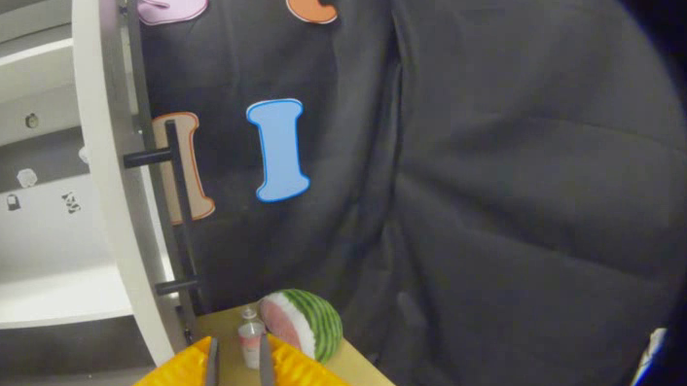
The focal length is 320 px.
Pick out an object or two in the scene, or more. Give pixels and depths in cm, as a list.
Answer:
- small bottle [251, 339]: 44.6 cm
- watermelon [303, 323]: 47.7 cm

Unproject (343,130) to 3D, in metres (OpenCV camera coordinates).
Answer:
(0.006, -0.141, 0.629)

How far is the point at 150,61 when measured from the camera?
0.425 m

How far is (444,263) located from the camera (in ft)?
2.216

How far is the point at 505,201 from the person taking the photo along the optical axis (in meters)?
0.529

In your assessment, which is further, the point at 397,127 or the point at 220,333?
the point at 397,127

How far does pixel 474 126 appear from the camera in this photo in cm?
55.5

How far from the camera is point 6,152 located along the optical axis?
0.836 ft

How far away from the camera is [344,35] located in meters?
0.590

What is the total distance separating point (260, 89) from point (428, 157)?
369 mm

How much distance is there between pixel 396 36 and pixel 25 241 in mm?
863

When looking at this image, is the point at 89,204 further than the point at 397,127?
No

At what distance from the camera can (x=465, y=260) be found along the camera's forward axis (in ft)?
2.050

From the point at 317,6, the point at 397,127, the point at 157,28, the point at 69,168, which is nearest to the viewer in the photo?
the point at 69,168

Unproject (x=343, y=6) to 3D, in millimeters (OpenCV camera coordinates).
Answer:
(42, -454, 577)

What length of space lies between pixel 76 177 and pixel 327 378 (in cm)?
47.3

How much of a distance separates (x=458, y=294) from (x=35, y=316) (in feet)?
2.510

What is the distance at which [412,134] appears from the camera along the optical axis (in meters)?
0.672
